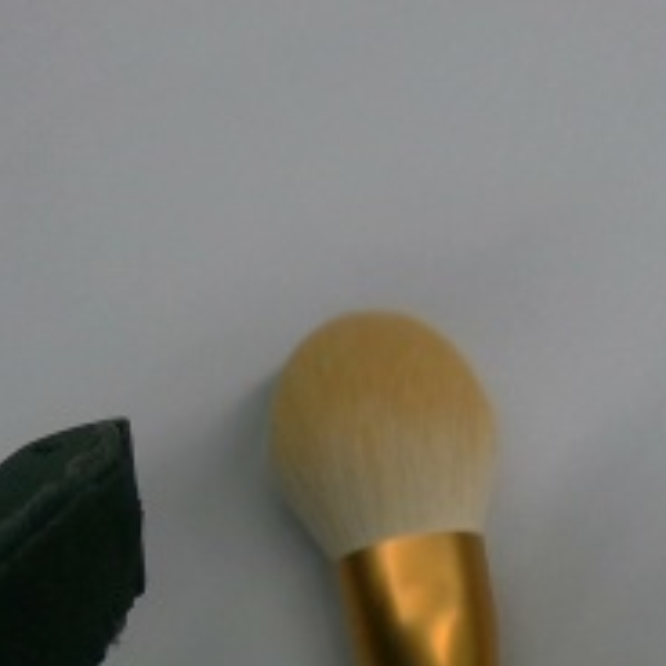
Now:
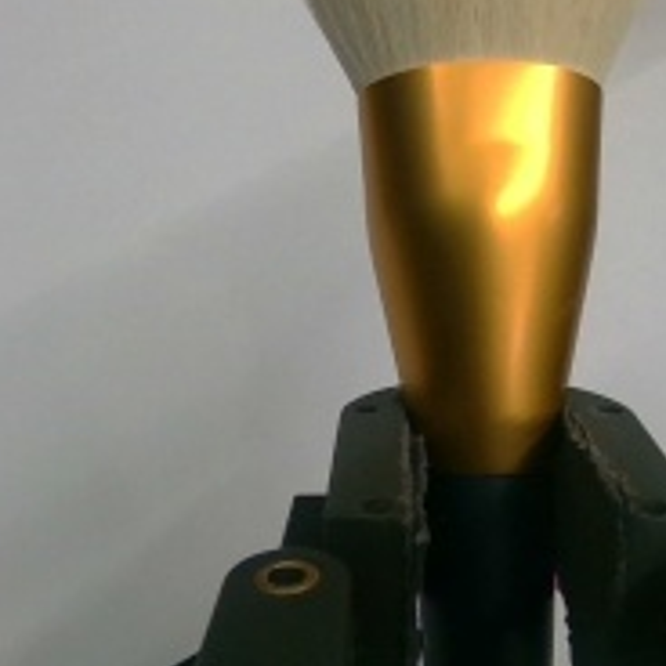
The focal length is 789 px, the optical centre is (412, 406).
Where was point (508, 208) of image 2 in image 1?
moved
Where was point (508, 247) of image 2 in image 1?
moved
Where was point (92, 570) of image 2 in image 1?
hidden
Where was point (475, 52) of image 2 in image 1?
moved
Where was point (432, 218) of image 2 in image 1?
moved
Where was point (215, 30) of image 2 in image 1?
out of view
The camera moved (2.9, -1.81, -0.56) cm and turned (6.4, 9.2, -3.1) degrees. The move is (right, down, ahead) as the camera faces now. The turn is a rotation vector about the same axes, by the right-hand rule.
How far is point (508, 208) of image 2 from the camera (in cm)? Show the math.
In image 1: it moved, so can't triangulate
Estimated depth ≈ 7.7 cm
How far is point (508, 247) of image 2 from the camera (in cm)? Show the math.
In image 1: it moved, so can't triangulate
Estimated depth ≈ 7.7 cm
